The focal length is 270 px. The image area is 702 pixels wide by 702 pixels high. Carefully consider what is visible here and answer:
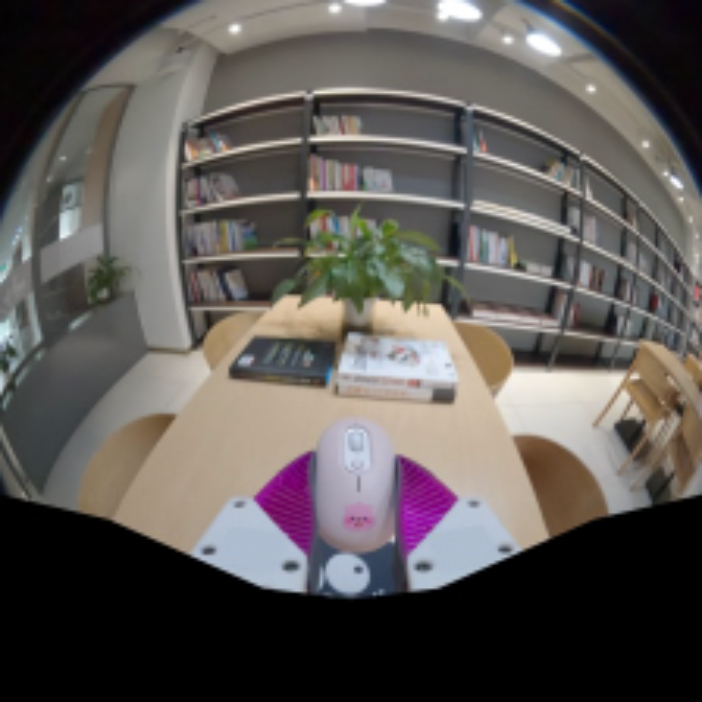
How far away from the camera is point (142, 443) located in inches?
19.05

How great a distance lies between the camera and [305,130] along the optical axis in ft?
4.571

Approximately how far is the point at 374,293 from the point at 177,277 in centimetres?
201.8

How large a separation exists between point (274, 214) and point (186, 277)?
945mm

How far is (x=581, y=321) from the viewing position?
2145 millimetres

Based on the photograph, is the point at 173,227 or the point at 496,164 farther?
the point at 173,227

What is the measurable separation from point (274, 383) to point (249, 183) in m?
2.017

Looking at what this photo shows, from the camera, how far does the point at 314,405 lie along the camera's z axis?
56.4 cm

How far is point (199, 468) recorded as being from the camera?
389 millimetres

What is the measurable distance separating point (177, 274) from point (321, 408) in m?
2.122

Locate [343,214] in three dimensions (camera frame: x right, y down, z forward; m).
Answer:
(-0.066, -1.060, 1.965)

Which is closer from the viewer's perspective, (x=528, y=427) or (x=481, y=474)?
(x=481, y=474)

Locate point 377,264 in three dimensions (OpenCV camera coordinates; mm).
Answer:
(58, -191, 591)

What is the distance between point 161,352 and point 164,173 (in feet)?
5.623

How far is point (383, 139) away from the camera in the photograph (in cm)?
138.2

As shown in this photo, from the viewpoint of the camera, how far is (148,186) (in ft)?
4.853

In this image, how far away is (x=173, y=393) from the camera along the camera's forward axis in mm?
1749

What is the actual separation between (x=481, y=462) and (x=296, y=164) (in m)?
2.239

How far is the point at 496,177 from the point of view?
164.2 centimetres

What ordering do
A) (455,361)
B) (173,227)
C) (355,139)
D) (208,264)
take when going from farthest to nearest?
(208,264) → (173,227) → (355,139) → (455,361)

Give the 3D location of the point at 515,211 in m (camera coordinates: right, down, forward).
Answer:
(1.168, -0.988, 1.504)

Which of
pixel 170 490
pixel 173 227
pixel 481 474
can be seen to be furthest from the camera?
pixel 173 227

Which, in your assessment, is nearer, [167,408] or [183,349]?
[167,408]
